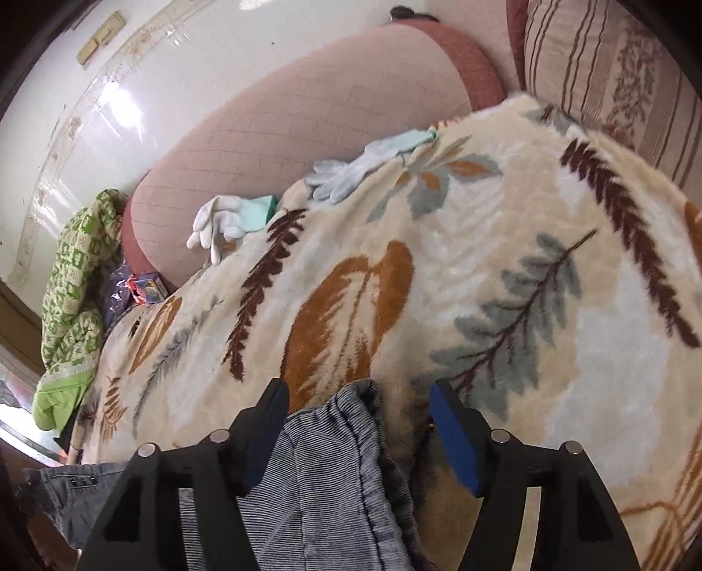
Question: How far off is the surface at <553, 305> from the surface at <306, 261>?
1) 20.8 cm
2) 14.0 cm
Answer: 1

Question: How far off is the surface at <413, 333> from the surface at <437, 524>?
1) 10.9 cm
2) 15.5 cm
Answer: 1

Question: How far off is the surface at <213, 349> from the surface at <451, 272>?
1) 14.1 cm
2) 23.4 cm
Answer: 2

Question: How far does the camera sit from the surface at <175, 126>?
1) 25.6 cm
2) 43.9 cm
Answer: 2

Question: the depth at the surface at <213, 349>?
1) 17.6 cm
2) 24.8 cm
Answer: 2

